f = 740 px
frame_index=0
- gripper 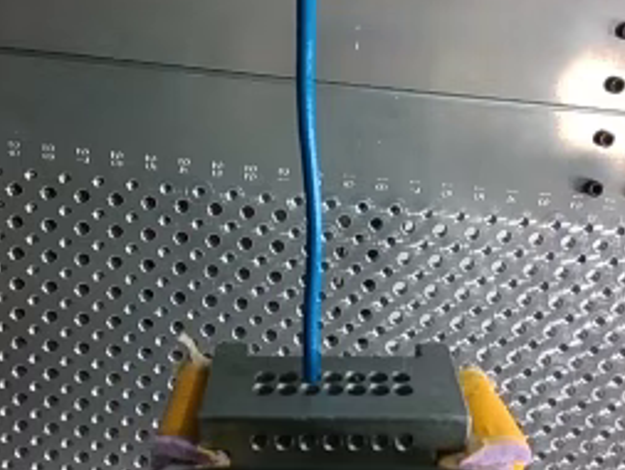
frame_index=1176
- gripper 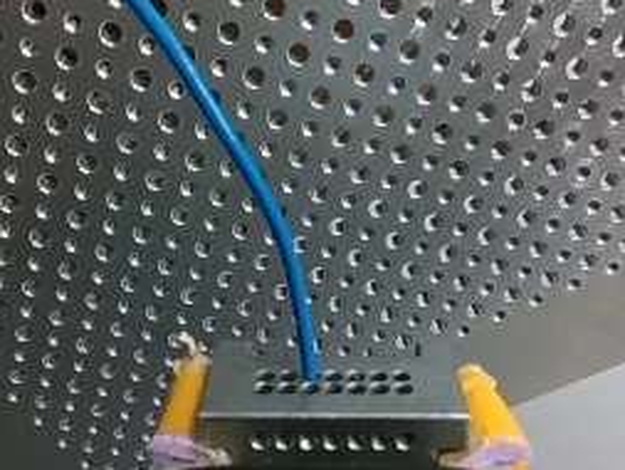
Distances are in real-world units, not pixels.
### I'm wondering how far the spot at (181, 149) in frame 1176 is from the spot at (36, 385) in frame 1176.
~15.3cm

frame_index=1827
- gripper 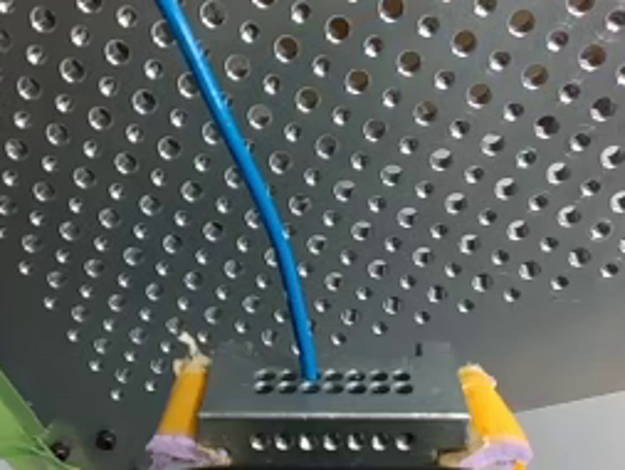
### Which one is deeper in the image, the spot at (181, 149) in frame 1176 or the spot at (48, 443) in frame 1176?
the spot at (48, 443) in frame 1176

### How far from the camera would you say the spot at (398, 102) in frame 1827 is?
~28.0cm

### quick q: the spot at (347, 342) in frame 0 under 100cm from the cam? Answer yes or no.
yes

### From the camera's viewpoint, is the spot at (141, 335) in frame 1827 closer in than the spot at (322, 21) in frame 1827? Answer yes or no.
no

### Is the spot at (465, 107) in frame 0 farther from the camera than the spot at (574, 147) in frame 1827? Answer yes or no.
yes

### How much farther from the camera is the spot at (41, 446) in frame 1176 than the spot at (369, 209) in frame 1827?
9.8cm

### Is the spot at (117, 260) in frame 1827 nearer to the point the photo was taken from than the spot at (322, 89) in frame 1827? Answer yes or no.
no

